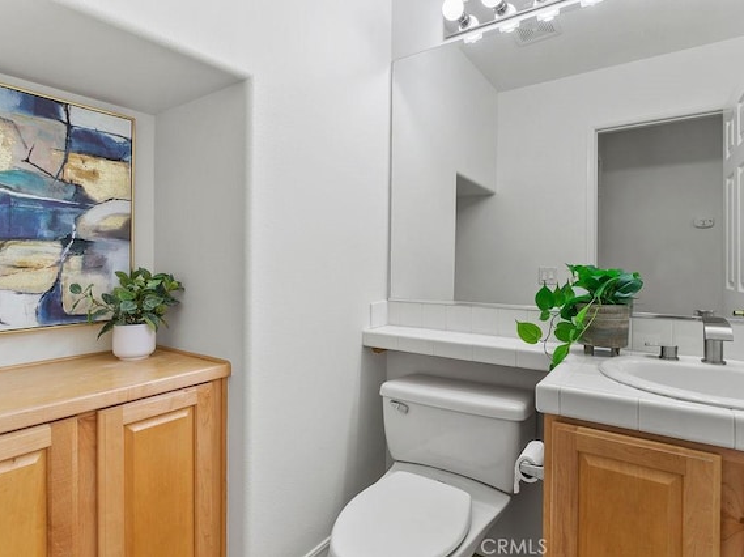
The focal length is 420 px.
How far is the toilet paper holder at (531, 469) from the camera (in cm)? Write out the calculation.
Opposite edges: (519, 470), (544, 471)
Actual size ≈ 6.3 cm
Size in pixels = √((544 - 519)² + (471 - 470)²) = 25 px
Distance = focal length × actual size / size in pixels = 420 × 6.3 / 25 = 105.8 cm
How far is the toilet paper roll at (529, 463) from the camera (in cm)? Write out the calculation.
Opposite edges: (541, 440), (514, 493)
Actual size ≈ 15.3 cm
Size in pixels = √((541 - 514)² + (493 - 440)²) = 59 px
Distance = focal length × actual size / size in pixels = 420 × 15.3 / 59 = 108.9 cm
